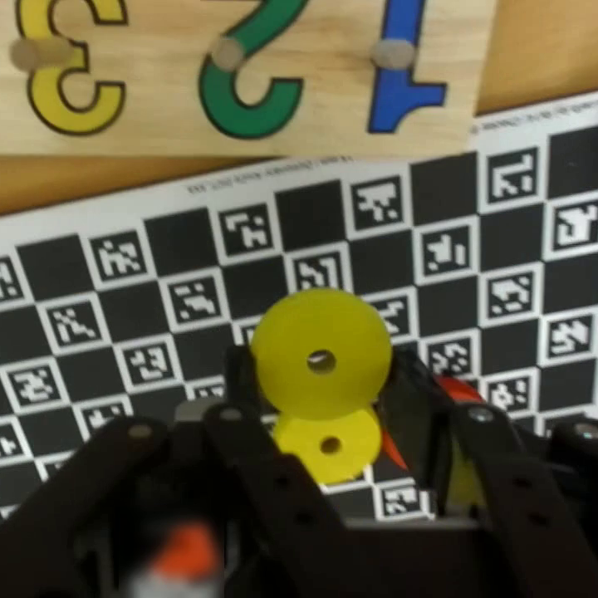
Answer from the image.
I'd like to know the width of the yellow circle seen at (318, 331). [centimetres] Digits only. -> 3.5
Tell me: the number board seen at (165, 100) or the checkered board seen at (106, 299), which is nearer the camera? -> number board
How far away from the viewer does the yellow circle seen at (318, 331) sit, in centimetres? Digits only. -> 15.4
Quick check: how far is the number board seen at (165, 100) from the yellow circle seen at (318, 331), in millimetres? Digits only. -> 71
